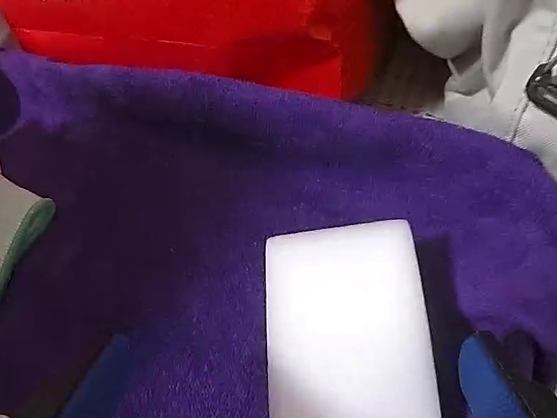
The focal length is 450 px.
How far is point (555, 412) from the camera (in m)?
0.07
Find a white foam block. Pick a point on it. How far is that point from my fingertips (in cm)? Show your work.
Where the fingertips would meet: pixel (299, 335), depth ≈ 12.9 cm
White foam block: pixel (349, 342), depth ≈ 12.8 cm
Ahead = object depth − fingertip depth = 12.8 − 12.9 = -0.1 cm
Right of the fingertips ≈ 1.5 cm
Down from the fingertips ≈ 0.2 cm
Straight-line distance = √(ahead² + right² + down²) = √((-0.1)² + 1.5² + 0.2²) = 1.5 cm
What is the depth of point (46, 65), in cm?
22.2
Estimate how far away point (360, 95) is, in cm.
20.5
